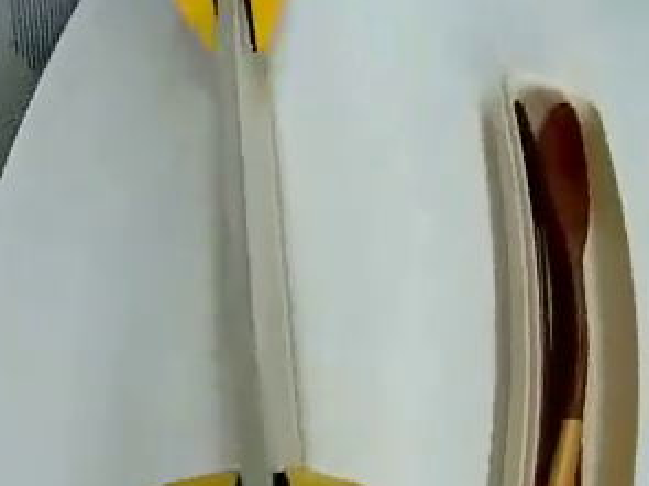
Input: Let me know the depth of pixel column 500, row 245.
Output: 17.8 cm.
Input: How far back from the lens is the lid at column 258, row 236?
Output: 15.6 cm.
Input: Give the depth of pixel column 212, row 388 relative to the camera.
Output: 14.8 cm.
